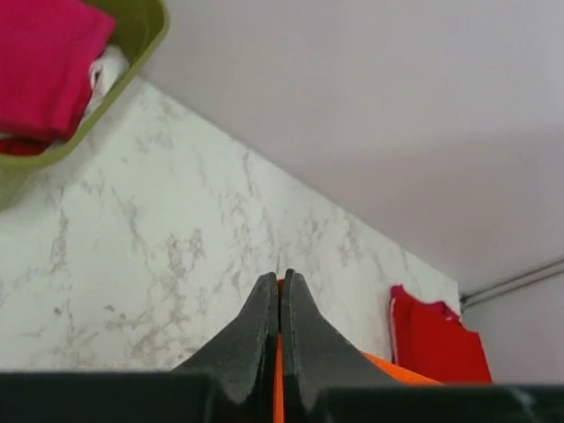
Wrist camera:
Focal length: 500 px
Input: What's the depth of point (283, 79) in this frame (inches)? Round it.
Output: 32 in
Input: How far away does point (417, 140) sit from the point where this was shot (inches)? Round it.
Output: 34 in
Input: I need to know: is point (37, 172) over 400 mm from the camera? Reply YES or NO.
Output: YES
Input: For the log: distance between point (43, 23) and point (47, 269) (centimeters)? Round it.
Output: 28 cm
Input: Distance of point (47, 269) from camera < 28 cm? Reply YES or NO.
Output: NO
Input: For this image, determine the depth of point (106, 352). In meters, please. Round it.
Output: 0.60 m
